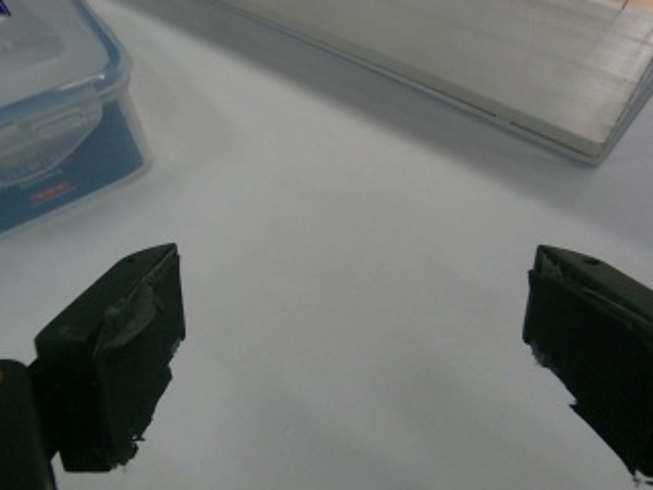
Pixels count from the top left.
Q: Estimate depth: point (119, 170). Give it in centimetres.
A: 24.0 cm or so.
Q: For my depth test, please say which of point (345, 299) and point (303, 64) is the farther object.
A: Probably point (303, 64).
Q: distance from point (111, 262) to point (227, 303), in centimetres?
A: About 6.5 cm apart.
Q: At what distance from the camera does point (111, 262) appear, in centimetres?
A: Roughly 21.9 cm.
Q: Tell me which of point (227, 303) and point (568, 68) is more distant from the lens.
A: Looks like point (568, 68).
